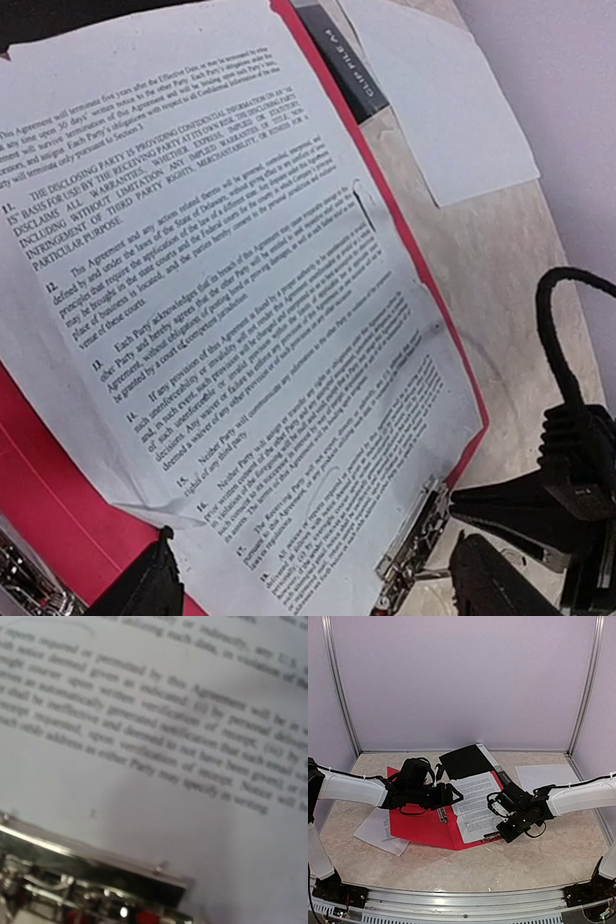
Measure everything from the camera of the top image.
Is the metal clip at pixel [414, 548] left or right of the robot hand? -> right
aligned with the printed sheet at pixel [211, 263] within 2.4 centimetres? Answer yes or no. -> no
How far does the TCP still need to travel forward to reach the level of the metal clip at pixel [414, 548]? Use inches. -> 4.0 inches
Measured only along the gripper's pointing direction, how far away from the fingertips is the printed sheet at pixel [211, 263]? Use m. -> 0.121 metres
